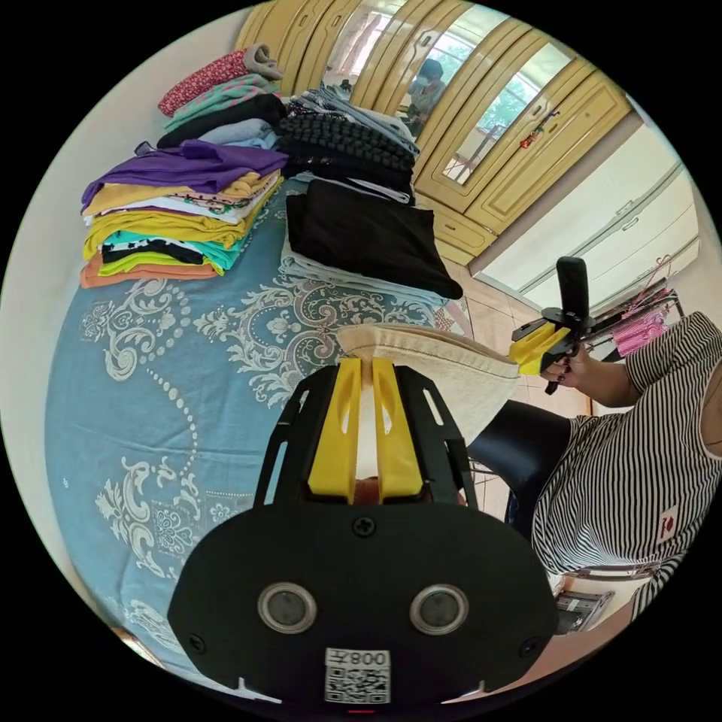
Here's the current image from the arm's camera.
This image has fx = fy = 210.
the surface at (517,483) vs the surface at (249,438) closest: The surface at (249,438)
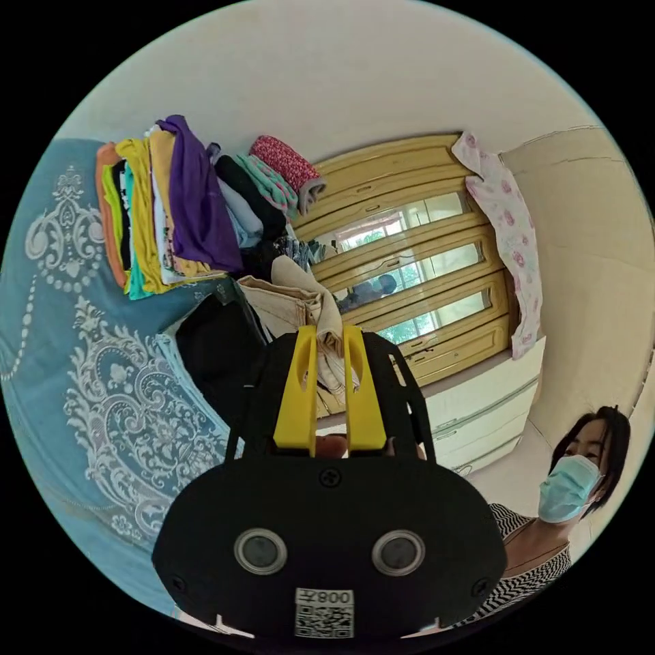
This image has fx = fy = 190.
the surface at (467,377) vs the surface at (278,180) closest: The surface at (278,180)
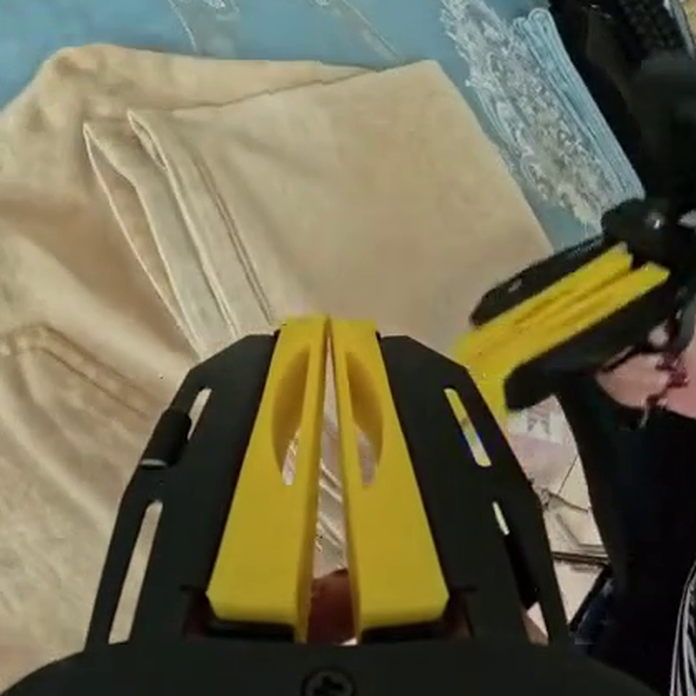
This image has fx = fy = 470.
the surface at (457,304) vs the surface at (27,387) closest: The surface at (27,387)
